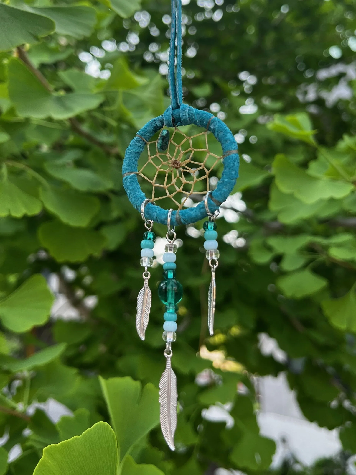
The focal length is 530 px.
> gripper aperture needed for the turquoise leather wrapped hoop? [mm] Leave out the unit.
48
> Would you mind estimating how wide the hanging pendant seen at (168,400) is? [mm] Leave out the unit.
7
> Tell me which is bigger: the metal wire loop seen at (146,221) or the beaded dangle strand seen at (169,336).
beaded dangle strand
> how long the hanging pendant seen at (168,400) is? [mm] Leave out the unit.
46
